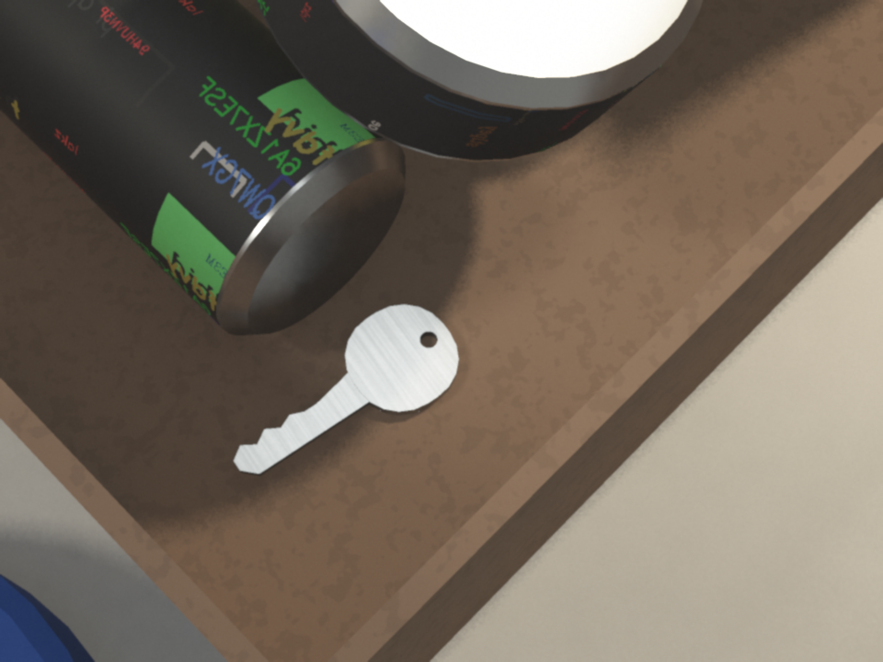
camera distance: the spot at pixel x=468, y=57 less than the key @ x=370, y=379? Yes.
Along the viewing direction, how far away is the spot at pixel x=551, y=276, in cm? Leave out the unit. 32
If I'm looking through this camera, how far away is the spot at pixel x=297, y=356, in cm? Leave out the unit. 31
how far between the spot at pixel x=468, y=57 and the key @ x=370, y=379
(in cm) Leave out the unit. 9
